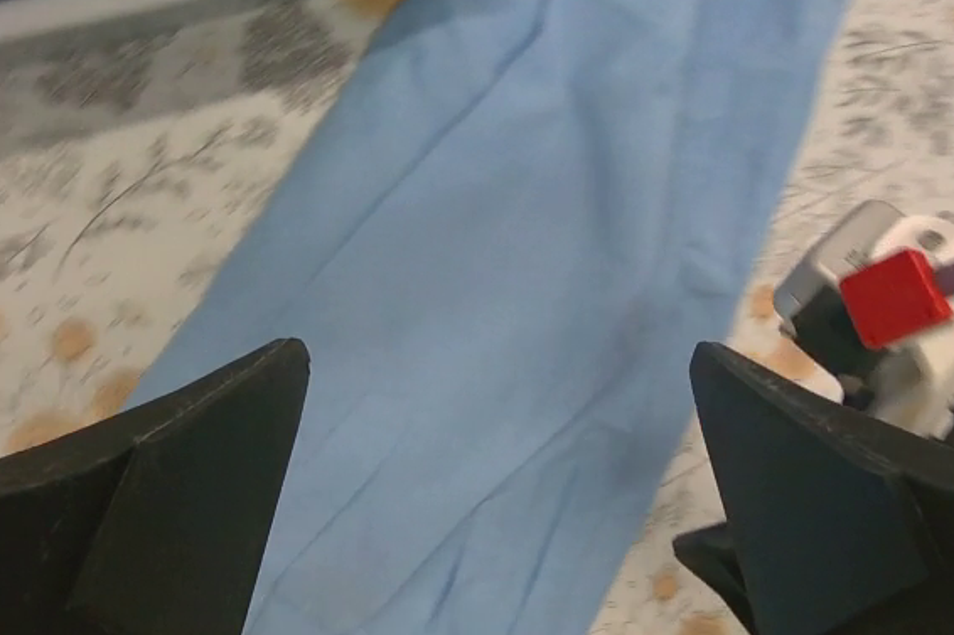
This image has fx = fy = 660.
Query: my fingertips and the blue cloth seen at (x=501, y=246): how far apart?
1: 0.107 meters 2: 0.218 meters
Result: 2
